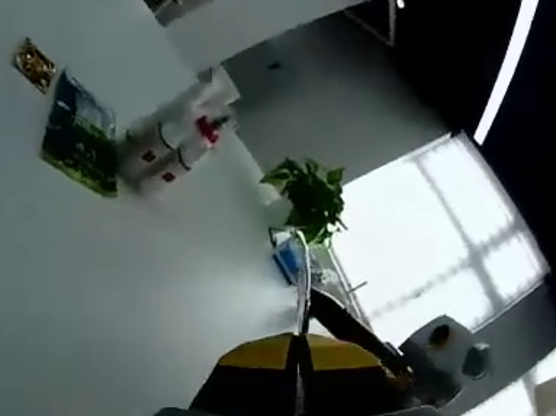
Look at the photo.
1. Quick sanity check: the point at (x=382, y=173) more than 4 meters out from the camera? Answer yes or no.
No
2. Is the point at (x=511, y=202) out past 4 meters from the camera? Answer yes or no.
No
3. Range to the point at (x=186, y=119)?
~0.36 meters
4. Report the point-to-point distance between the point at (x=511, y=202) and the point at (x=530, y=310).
~1.02 meters
